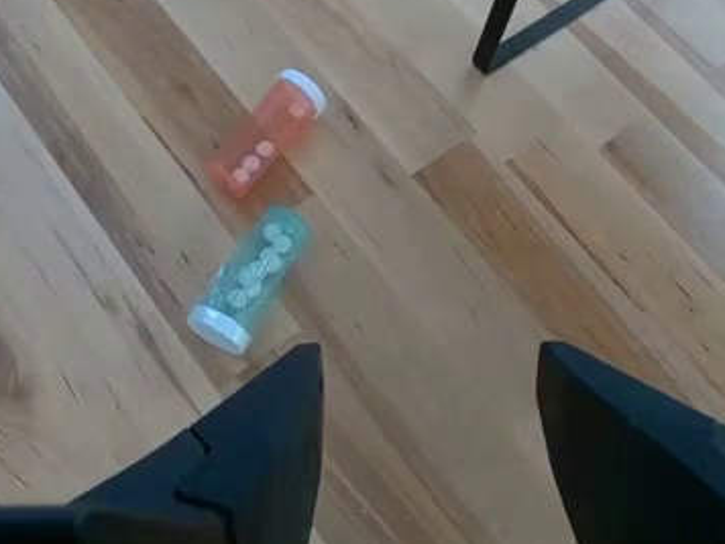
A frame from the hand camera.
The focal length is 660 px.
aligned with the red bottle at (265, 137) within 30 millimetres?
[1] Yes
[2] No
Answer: [2]
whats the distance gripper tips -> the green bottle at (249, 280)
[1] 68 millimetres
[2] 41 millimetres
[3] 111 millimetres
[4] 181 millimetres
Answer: [4]
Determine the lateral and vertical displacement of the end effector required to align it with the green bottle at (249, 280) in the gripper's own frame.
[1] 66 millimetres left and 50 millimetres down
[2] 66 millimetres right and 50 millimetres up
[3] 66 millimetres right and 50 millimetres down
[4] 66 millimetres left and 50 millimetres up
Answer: [1]
